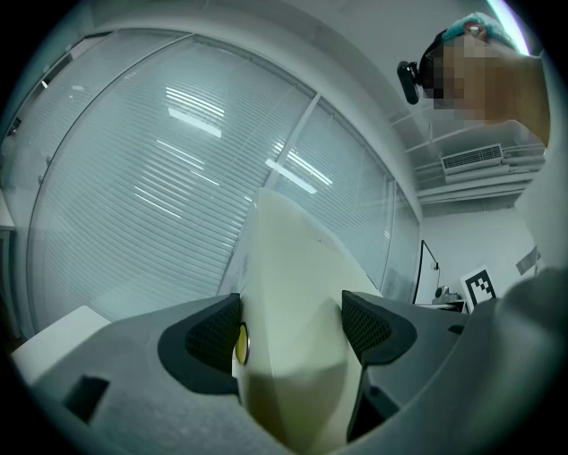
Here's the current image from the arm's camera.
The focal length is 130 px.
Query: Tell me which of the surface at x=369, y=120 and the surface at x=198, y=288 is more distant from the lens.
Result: the surface at x=369, y=120
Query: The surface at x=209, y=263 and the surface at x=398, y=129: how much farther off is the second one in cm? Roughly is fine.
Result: 95 cm
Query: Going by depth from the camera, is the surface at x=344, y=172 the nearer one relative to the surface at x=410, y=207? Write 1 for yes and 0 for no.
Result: 1
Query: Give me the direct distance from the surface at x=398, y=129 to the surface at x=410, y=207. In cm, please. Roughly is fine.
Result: 124 cm
